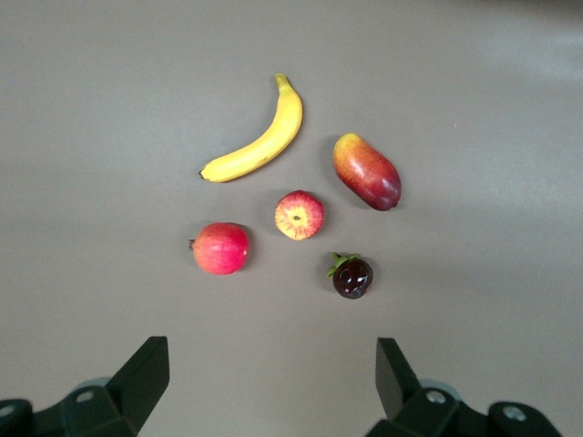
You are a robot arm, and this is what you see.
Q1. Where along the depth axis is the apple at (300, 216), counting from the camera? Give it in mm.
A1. 481 mm

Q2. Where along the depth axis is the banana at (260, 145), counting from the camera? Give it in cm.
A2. 50.0 cm

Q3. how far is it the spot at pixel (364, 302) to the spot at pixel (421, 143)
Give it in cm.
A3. 25.7 cm

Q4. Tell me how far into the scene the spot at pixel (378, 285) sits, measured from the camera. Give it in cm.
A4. 54.9 cm

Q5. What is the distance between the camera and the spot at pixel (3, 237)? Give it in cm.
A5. 58.6 cm

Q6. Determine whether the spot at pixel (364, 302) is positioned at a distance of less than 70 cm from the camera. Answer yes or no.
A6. yes

